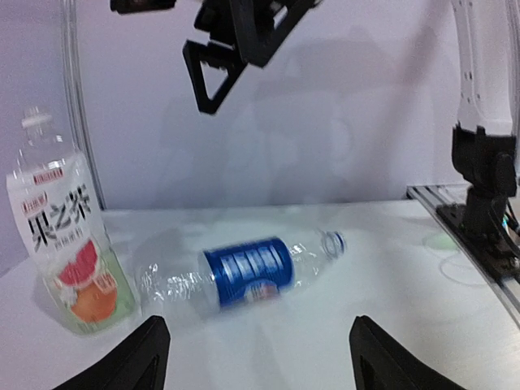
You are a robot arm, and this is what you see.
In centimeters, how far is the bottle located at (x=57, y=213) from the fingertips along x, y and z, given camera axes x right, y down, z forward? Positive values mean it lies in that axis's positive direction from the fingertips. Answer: (-16.8, -3.4, 9.5)
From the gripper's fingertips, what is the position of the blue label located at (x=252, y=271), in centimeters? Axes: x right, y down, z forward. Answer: (-0.5, 1.8, 14.0)
